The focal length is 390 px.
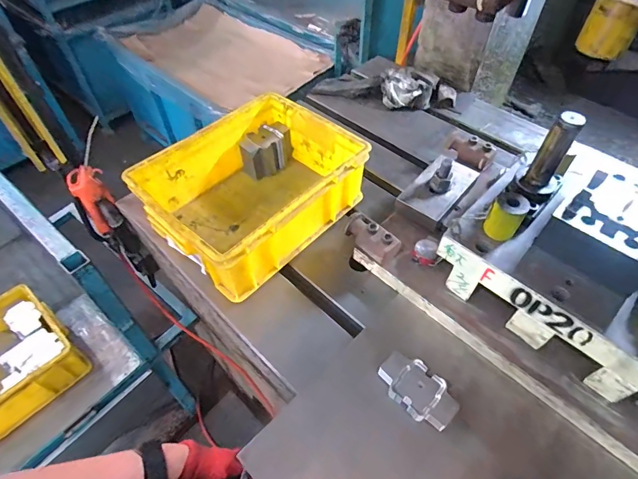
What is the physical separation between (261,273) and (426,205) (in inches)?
11.98

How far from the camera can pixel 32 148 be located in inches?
31.23

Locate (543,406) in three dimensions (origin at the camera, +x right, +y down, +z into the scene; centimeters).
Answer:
(30.1, 22.3, 52.0)

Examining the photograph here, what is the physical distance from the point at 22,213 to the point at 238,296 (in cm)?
69.5

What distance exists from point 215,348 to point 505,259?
1.034 meters

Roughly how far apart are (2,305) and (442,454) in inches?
52.07

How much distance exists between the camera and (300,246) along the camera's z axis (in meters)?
0.691

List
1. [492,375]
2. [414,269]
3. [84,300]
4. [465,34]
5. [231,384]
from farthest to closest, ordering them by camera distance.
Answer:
[231,384]
[84,300]
[465,34]
[414,269]
[492,375]

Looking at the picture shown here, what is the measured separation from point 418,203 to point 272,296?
29.8 centimetres

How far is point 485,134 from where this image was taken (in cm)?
97.6

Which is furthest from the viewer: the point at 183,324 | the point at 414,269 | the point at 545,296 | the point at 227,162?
the point at 183,324

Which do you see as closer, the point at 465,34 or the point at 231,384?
the point at 465,34

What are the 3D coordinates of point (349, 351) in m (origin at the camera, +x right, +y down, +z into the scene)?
(0.046, 0.165, 0.571)

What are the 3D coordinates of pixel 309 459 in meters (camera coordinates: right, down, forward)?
(-0.011, 0.279, 0.491)

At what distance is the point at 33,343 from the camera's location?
1134 millimetres

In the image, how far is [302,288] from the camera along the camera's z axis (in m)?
0.653

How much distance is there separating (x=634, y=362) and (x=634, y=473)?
0.511 feet

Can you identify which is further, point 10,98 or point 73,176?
point 73,176

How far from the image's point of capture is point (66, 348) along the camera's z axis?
1032 mm

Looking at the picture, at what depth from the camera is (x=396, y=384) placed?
518 mm

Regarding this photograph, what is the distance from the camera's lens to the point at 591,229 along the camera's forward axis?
1.580 ft

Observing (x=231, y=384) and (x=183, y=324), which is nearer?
(x=183, y=324)

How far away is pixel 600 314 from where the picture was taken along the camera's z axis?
0.469 meters
